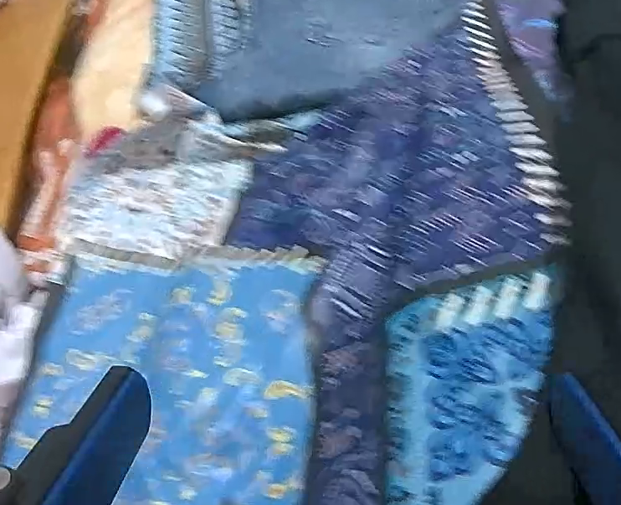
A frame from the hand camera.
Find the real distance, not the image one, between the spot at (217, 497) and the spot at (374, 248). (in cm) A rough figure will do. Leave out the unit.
13
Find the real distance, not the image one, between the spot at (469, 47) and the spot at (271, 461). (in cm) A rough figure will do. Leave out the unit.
25
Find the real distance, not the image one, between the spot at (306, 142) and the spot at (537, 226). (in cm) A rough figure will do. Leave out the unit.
17
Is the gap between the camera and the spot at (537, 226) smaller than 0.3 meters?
yes
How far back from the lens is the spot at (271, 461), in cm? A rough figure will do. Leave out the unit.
20
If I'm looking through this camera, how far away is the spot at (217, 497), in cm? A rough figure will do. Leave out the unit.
19
